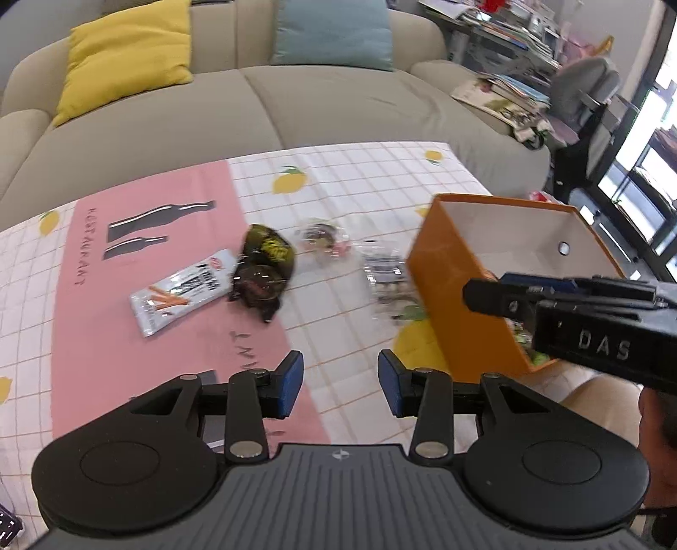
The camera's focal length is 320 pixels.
| closest to lens, the surface at column 376, row 390 or the surface at column 220, row 171 | surface at column 376, row 390 |
| depth at the surface at column 284, row 160 (centimetres) | 52.5 |
| the surface at column 130, row 296 z-depth (centimetres) | 31.6 |
| sensor-to-surface at column 540, row 142 distance (centimetres) | 88.9 |
| proximity winner the surface at column 108, row 204 vs the surface at column 544, row 124 | surface at column 108, row 204 |
| the surface at column 284, row 160 ↔ the surface at column 544, row 124 distance (centimetres) | 100.3 |
| est. distance the surface at column 130, row 296 to the surface at column 376, row 390 (centimetres) | 30.0 |
